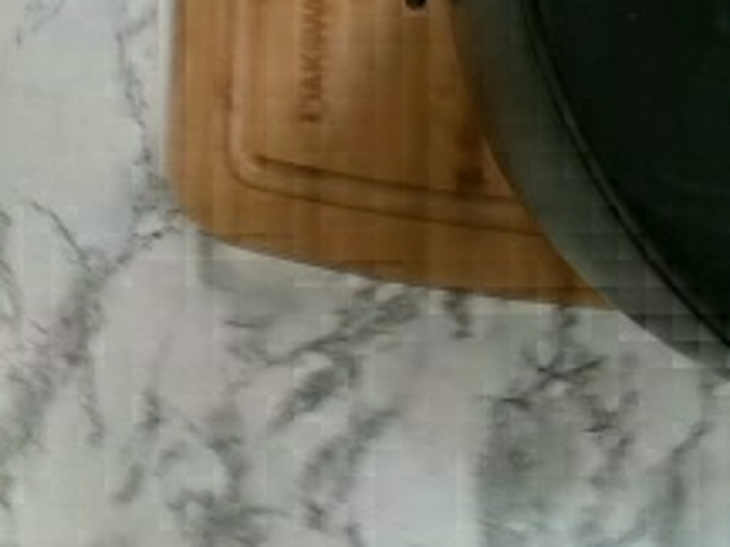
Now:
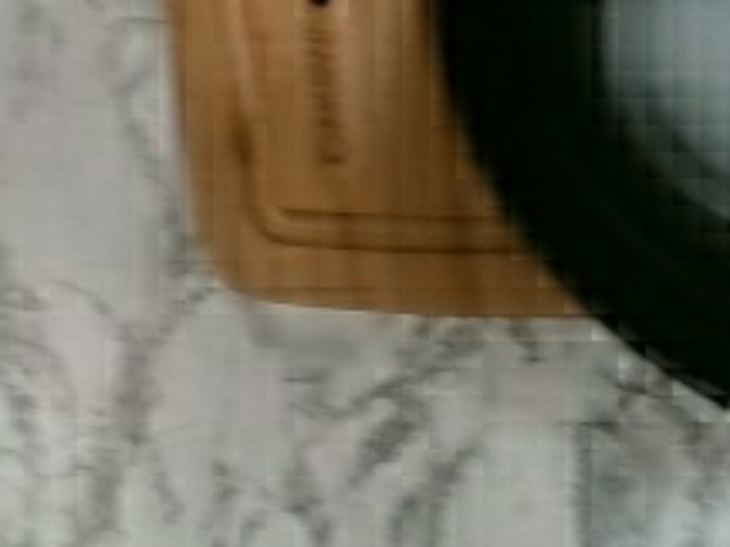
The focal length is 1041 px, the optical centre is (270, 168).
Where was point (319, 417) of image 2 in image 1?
[253, 361]
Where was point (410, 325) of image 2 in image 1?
[355, 287]
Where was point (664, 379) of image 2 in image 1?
[584, 366]
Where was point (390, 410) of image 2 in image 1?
[322, 364]
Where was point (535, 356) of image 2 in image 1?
[466, 331]
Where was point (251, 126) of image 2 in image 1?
[239, 78]
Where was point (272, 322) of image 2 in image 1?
[224, 266]
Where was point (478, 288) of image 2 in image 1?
[425, 257]
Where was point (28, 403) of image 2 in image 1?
out of view
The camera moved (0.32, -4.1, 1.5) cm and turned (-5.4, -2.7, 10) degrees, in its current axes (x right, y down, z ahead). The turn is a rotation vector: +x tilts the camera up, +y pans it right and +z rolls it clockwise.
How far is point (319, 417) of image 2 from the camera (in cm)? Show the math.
Same point in image 1: (253, 361)
Lens distortion: small
Without the rotation = (253, 361) rotated by (5.4, 2.7, -10) degrees = (327, 257)
Disparity in y = 257 - 417 = -160 px
Pixels from centre = 257 - 168 = 89 px
Depth = (focal length * move down - pixels from centre * move ahead) / disparity = (1041 * (-4.1) - 89 * 1.5) / (-160) = (-4268.1 - 133.5) / (-160) = -4401.6 / (-160) = 27.5 cm
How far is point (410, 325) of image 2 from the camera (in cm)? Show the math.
Same point in image 1: (355, 287)
Lens distortion: small
Without the rotation = (355, 287) rotated by (5.4, 2.7, -10) degrees = (415, 168)
Disparity in y = 168 - 325 = -157 px
Pixels from centre = 168 - 168 = 0 px
Depth = (focal length * move down - pixels from centre * move ahead) / disparity = (1041 * (-4.1) - 0 * 1.5) / (-157) = (-4268.1 - 0) / (-157) = -4268.1 / (-157) = 27.2 cm
